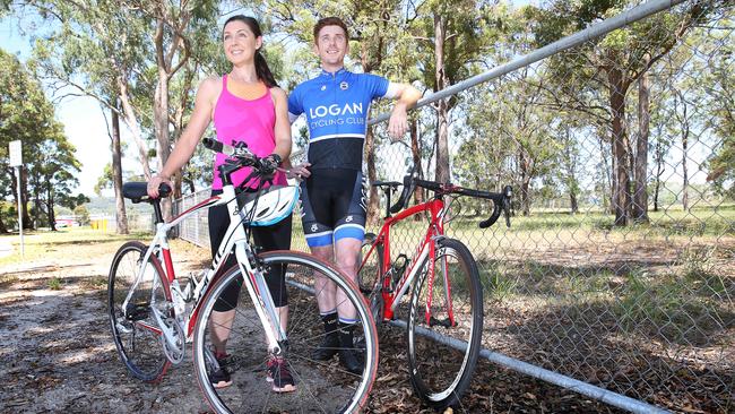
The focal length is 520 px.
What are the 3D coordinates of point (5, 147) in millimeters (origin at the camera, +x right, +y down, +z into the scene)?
(-23136, -3790, 33250)

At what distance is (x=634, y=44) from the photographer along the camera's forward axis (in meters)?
2.45

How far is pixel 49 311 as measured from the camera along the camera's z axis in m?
5.50

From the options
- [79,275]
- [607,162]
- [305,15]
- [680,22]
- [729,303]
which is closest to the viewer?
[680,22]

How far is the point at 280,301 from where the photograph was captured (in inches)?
105

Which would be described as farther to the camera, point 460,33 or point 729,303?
point 460,33

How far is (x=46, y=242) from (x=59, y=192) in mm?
35415

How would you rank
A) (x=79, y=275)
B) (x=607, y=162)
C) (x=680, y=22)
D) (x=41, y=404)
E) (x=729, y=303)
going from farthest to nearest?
1. (x=79, y=275)
2. (x=729, y=303)
3. (x=41, y=404)
4. (x=607, y=162)
5. (x=680, y=22)

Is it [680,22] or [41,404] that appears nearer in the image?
[680,22]

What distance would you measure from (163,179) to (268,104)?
0.71m

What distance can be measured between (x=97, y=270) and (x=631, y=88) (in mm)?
9240

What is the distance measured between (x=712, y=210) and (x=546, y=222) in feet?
2.90

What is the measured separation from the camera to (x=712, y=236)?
10.3 ft

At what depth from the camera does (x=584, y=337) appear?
3764 millimetres

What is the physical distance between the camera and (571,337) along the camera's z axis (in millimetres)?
3840

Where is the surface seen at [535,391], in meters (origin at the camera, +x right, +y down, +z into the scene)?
(0.89, 0.98, 2.75)

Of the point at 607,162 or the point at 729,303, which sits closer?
the point at 607,162

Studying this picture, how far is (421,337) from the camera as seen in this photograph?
11.2 feet

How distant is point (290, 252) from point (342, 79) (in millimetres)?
1182

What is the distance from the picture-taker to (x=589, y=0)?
14.1 meters

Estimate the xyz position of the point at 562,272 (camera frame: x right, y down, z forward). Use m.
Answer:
(2.17, 0.72, 5.80)

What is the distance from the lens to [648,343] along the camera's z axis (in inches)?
140

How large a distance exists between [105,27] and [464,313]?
17.4 meters
